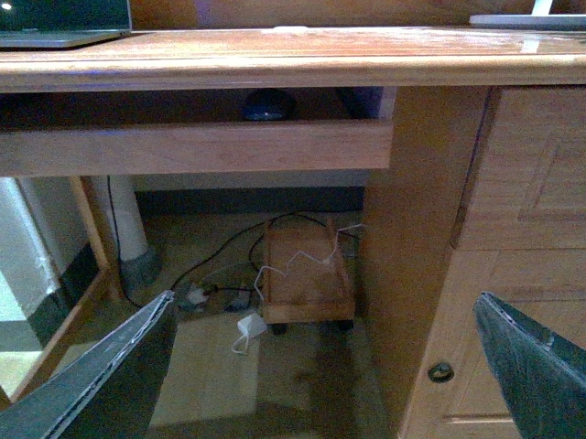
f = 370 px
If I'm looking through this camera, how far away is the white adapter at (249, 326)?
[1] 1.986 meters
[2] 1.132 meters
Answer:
[2]
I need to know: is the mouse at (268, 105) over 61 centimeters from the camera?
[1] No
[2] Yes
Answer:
[1]
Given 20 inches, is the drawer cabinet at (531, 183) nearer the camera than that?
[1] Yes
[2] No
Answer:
[1]
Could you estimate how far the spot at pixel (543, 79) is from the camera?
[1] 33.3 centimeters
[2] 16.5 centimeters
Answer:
[1]
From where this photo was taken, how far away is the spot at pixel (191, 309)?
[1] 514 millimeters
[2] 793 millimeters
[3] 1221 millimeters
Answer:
[3]
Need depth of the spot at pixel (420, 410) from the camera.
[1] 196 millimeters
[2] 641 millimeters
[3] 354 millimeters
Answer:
[2]
